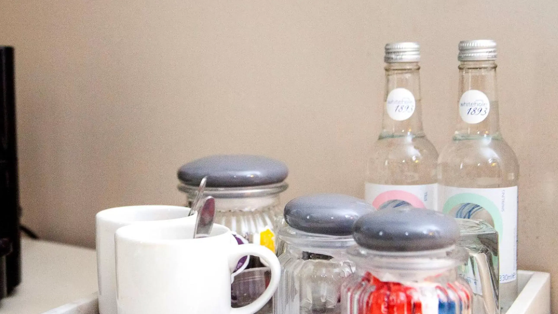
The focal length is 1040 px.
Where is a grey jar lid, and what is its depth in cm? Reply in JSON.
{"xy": [233, 171], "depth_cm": 81.5}
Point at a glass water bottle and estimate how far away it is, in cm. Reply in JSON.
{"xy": [481, 162], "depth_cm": 81.5}
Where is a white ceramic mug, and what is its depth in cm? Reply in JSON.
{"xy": [181, 284], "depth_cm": 69.4}
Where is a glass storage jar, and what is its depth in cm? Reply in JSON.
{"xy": [406, 295], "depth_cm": 65.0}
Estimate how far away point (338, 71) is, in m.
0.952
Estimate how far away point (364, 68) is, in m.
0.935
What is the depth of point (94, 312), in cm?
79.9
